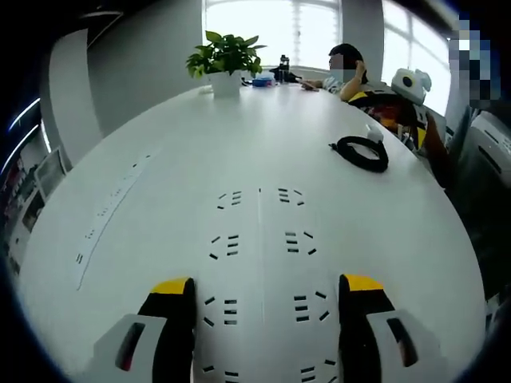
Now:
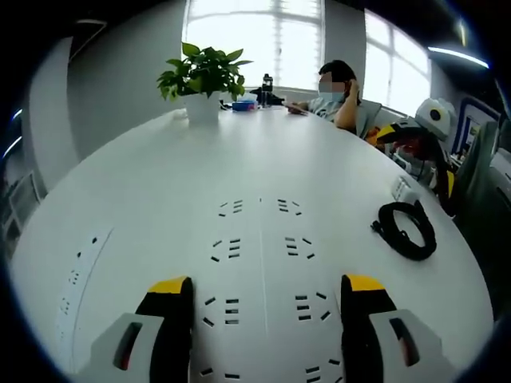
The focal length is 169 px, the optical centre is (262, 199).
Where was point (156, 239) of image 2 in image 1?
[194, 149]
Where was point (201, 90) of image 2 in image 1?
[224, 69]
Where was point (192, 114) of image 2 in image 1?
[216, 89]
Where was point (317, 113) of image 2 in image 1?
[329, 90]
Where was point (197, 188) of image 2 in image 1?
[222, 128]
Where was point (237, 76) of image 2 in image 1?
[254, 58]
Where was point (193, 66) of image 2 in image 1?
[216, 49]
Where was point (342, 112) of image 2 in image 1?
[346, 89]
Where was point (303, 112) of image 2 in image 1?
[314, 89]
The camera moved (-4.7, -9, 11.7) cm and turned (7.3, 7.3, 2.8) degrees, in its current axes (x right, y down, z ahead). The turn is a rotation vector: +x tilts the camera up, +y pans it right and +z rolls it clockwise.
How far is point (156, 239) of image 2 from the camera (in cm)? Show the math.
In image 1: (194, 149)
Lens distortion: too large to triangulate
Depth by eye ≈ 14.7 cm
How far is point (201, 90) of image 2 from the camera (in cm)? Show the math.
In image 1: (224, 69)
Lens distortion: too large to triangulate
Depth by eye ≈ 45.0 cm
